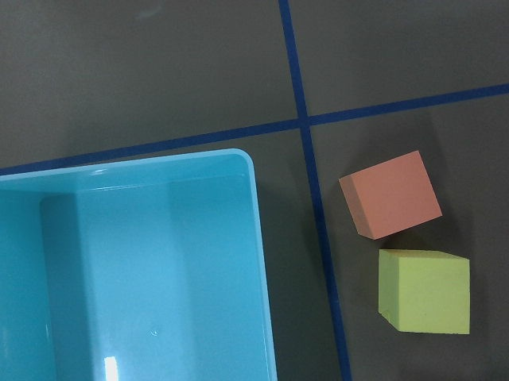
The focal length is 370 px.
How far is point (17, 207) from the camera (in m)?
0.360
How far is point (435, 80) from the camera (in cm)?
37.7
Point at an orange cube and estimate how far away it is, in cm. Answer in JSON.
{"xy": [390, 196], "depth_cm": 32.4}
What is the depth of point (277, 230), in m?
0.382
